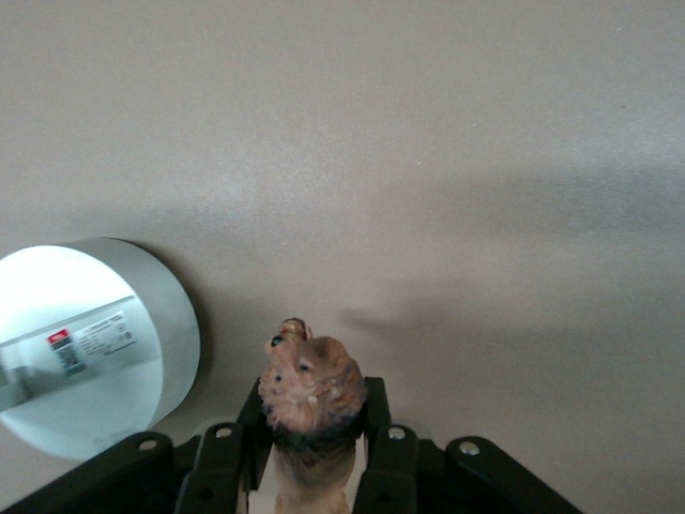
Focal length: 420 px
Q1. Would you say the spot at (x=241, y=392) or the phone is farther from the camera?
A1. Not in this picture

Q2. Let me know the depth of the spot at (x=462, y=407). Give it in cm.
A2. Around 21.6 cm

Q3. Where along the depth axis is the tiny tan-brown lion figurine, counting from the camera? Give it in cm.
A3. Around 11.2 cm

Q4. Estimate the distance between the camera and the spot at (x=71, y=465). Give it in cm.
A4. Around 27.0 cm

